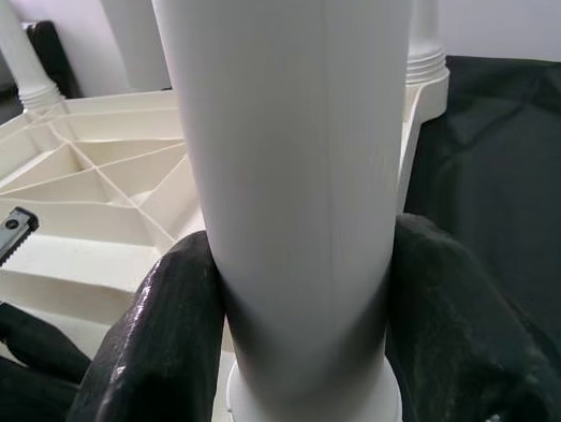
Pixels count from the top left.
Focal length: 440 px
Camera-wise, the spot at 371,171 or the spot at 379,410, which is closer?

the spot at 371,171

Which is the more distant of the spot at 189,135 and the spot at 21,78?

the spot at 21,78

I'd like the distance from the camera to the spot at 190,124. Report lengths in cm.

roughly 6.7 cm

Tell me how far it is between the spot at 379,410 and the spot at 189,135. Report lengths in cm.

roughly 6.8 cm

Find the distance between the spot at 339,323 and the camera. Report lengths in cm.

roughly 7.5 cm

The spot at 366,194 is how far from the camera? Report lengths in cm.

roughly 6.7 cm

